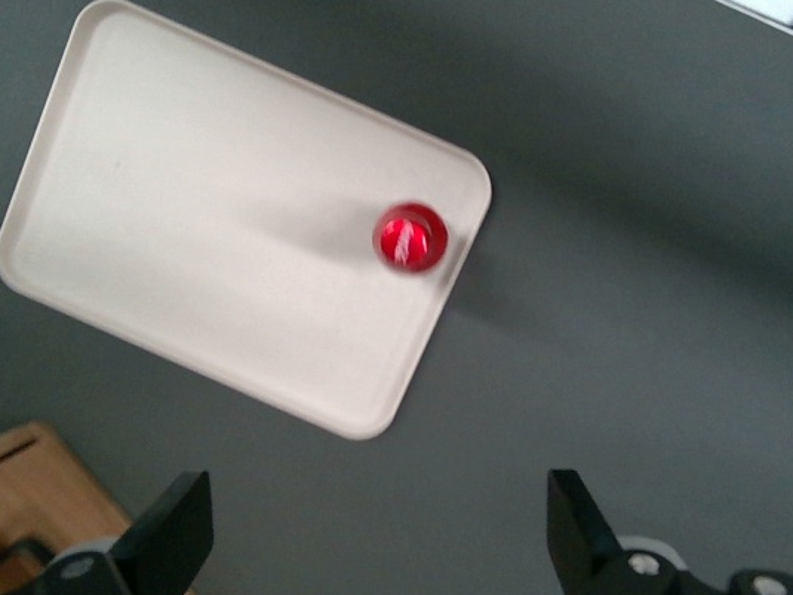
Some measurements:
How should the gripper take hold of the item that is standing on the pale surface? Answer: It should close gently around the sides of the red item and lift it straight up.
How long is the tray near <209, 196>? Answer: 39 cm
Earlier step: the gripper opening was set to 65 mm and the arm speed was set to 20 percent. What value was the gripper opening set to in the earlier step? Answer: The gripper opening was set to 65 mm.
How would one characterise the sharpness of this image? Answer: Slightly soft and blurry.
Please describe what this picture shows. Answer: A shiny red, round-topped object rests near one end of a pale rectangular tray on a dark grey surface, with black gripper fingers at the lower edge and part of a wooden item at the lower left.
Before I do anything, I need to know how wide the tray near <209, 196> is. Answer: 27 cm
